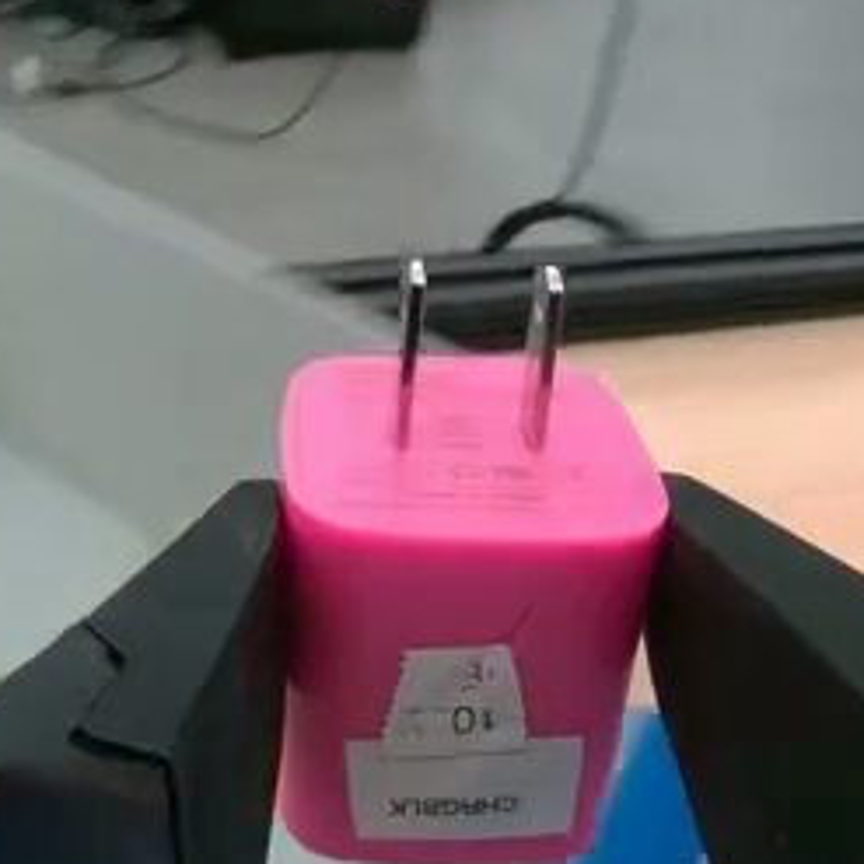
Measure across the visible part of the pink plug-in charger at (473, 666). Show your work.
True size ≈ 4.8 cm
Edge pixels: (473, 358), (473, 862)
Size in pixels = 862 − 358 = 504 px
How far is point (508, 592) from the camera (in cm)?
9.2
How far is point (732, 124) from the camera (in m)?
2.368
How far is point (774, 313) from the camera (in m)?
0.346
